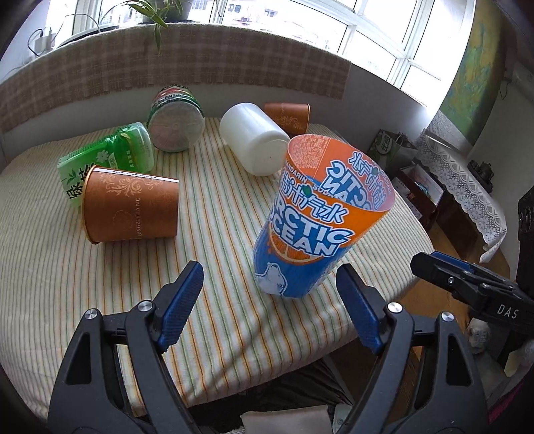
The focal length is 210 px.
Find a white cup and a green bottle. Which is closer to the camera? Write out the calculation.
White cup: at (253, 136), depth ≈ 23.5 cm
Green bottle: at (126, 150), depth ≈ 17.8 cm
Compare the depths: 17.8 < 23.5
Answer: green bottle
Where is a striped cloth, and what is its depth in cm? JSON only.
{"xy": [243, 336], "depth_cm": 13.9}
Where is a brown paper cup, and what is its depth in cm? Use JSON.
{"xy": [123, 205], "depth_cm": 13.2}
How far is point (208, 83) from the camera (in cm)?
35.5
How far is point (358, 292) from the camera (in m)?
0.084
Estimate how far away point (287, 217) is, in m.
0.107
